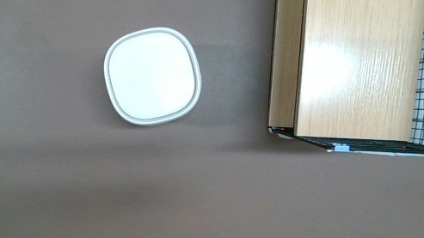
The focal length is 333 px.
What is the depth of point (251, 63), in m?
0.58
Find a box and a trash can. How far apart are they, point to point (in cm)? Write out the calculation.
Box: at (358, 38), depth: about 42.0 cm
Trash can: at (153, 75), depth: about 45.9 cm
Gap across the image: about 26.7 cm
Depth gap = 45.9 - 42.0 = 3.9 cm
Straight-line distance = sqrt(gap across the image^2 + depth gap^2) = sqrt(26.7^2 + 3.9^2) = 27.0 cm
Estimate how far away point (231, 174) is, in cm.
60.7
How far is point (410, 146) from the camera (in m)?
0.40
